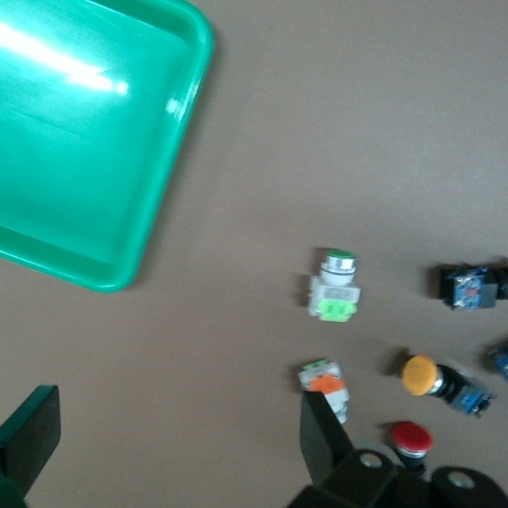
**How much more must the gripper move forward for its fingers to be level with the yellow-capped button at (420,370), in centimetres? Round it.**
Around 23 cm.

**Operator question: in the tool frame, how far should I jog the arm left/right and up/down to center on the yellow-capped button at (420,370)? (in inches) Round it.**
Right 9 in / down 3 in.

